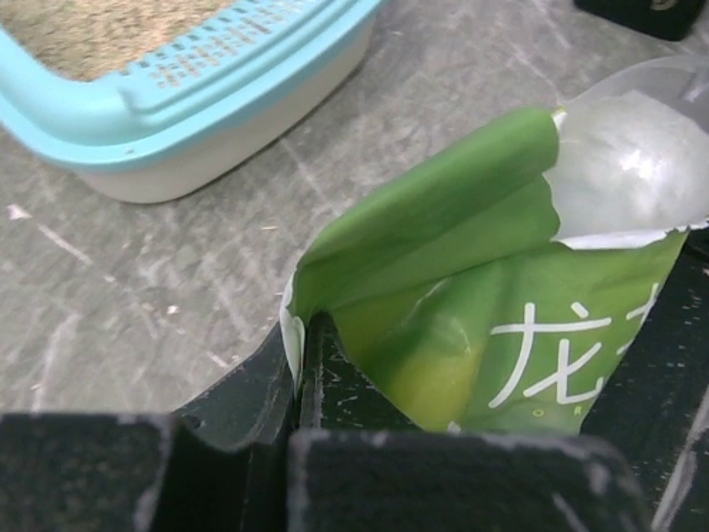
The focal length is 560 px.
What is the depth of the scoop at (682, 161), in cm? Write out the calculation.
Physical span ≈ 6.3 cm
Edge pixels: (652, 61), (702, 223)
Span in the image = √((702 - 652)² + (223 - 61)²) = 170 px
Distance = focal length × physical span / span in the image = 560 × 6.3 / 170 = 20.8 cm
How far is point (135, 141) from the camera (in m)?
0.345
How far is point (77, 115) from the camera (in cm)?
33.6
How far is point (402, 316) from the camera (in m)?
0.157
